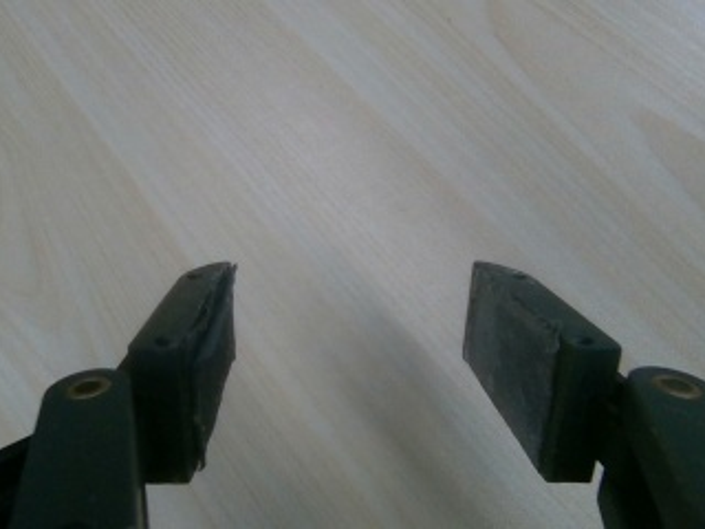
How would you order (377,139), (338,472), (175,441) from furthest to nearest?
(377,139) > (338,472) > (175,441)

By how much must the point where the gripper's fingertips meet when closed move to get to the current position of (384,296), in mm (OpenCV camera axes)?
(11, 1, 34)

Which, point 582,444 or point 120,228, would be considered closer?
point 582,444

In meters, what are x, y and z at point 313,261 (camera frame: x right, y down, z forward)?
(-0.012, -0.001, 0.150)

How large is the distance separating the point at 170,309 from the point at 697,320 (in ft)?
0.473

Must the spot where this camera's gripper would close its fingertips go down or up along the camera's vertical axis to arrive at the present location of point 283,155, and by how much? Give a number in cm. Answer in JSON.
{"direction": "up", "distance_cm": 4.5}

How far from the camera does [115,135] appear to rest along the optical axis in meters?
0.163

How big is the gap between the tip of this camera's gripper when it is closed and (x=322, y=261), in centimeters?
3.9

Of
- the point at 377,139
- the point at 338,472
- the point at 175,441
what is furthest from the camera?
the point at 377,139

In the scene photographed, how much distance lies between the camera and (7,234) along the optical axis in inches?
6.02

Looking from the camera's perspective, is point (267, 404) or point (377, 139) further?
point (377, 139)

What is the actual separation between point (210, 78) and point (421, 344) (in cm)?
11.8

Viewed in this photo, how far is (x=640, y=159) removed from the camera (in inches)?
6.21

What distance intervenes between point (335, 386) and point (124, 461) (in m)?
0.093

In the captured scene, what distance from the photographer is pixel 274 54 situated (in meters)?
0.171

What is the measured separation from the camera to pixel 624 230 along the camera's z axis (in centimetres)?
15.2

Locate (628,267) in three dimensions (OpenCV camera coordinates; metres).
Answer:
(0.081, 0.001, 0.149)

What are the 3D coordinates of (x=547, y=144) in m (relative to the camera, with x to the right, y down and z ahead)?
(0.062, -0.038, 0.160)

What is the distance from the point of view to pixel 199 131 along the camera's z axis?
163mm

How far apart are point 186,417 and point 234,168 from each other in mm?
107

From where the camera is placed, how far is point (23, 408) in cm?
13.7

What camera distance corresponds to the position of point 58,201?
0.156 meters

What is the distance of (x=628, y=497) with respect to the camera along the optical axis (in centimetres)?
6.7

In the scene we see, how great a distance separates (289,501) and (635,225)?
13.0 cm

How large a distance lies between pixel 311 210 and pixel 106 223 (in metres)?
0.070

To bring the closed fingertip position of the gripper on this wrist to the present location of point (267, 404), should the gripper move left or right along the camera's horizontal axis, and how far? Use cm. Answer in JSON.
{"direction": "left", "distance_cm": 2.3}
